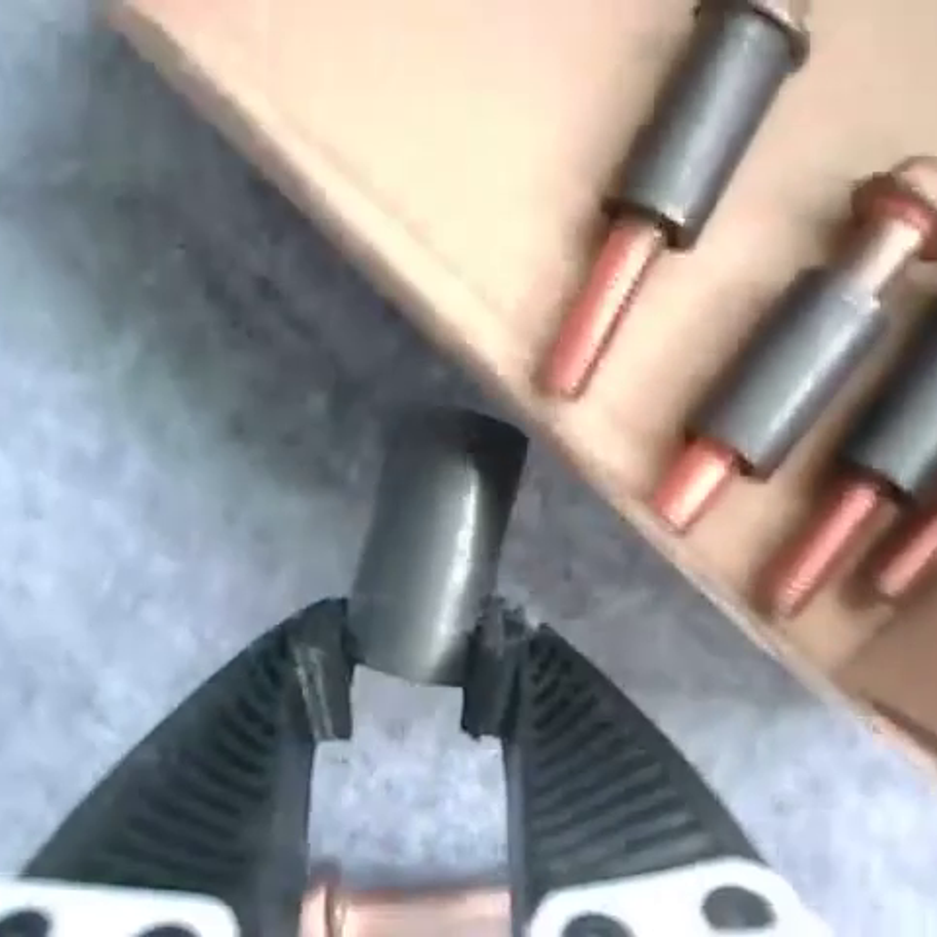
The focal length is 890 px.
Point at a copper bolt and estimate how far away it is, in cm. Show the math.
Pixel: (635, 243)
Opposite edges: (549, 394), (646, 220)
Span in pixels = sqrt((646 - 549)^2 + (394 - 220)^2) = 199 px
Actual span: about 3.2 cm
Depth = focal length * actual span / span in pixels = 890 * 3.2 / 199 = 14.3 cm
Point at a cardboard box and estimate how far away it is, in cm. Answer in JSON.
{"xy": [451, 135], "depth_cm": 14.9}
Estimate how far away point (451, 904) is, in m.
0.156
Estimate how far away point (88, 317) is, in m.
0.158
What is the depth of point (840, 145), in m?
0.157
